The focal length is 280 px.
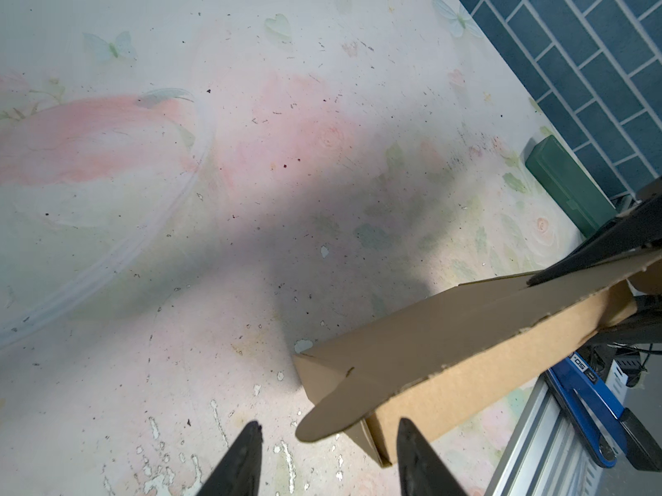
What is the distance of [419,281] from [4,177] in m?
0.409

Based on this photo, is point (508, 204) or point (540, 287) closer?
point (540, 287)

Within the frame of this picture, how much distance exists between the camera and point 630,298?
0.179 metres

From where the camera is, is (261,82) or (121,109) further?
(261,82)

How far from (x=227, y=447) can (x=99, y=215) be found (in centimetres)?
22.2

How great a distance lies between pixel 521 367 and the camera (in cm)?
14.4

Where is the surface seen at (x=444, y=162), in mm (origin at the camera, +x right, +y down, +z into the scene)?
(169, -115, 425)

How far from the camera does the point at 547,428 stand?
0.349 metres

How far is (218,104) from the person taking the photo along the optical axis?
1.062 feet

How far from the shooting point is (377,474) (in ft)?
0.852

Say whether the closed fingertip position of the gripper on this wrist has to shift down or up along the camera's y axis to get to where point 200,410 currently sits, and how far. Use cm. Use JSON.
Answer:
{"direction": "down", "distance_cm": 7.2}

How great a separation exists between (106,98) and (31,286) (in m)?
0.178

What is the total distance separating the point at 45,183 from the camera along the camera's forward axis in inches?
9.53

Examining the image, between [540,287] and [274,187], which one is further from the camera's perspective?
[274,187]

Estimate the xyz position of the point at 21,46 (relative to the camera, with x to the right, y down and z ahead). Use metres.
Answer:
(-0.287, -0.175, 0.271)

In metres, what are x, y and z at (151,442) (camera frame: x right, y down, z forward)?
(-0.144, 0.146, 0.210)

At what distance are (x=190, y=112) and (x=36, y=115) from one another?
12.7cm

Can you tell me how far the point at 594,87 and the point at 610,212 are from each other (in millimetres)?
233

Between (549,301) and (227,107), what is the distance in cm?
34.1

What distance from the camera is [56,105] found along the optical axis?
26.5 cm

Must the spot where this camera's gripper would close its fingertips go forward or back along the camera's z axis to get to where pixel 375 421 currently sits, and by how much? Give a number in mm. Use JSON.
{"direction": "forward", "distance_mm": 26}

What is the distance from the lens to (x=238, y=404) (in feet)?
0.782

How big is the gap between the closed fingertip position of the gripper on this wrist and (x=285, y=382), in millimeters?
183

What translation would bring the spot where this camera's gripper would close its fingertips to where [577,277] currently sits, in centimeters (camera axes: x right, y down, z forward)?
(15.1, -4.1, 7.9)

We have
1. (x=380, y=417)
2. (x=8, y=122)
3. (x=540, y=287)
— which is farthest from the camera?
(x=8, y=122)

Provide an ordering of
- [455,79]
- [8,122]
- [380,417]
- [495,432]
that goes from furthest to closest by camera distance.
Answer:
1. [455,79]
2. [495,432]
3. [8,122]
4. [380,417]

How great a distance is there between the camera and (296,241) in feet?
1.002
